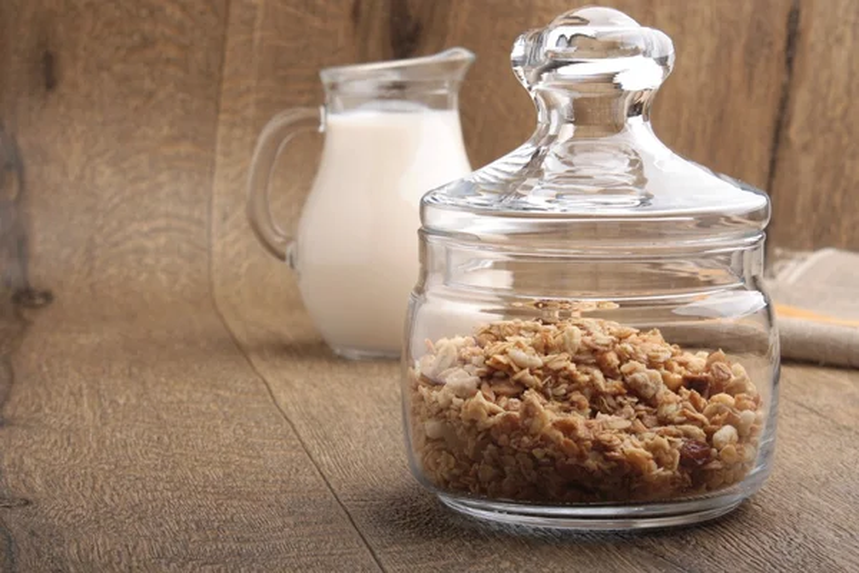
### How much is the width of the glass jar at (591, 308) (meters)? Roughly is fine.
About 0.11 meters across.

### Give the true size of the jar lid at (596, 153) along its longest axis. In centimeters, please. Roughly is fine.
10 centimeters end to end.

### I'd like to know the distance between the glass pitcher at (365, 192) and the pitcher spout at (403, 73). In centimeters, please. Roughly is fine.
They're about 5 centimeters apart.

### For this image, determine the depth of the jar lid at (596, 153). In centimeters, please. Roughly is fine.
Roughly 59 centimeters.

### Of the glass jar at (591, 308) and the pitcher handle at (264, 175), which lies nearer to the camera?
It's the glass jar.

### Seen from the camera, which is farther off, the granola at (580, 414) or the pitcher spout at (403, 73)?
The pitcher spout lies farther out.

